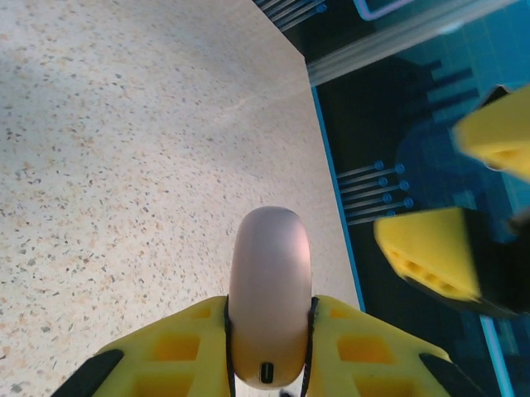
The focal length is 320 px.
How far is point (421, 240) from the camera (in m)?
0.187
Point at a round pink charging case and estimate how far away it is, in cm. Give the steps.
Location: (269, 285)
Opposite edges: (228, 296), (310, 299)
Size in the image = sqrt((310 - 228)**2 + (299 - 296)**2) = 82 px
Physical size ~ 1.9 cm
Distance from the camera = focal length * physical size / size in the image = 320 * 1.9 / 82 = 7.4 cm
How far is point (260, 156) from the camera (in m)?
0.422
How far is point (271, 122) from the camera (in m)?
0.477
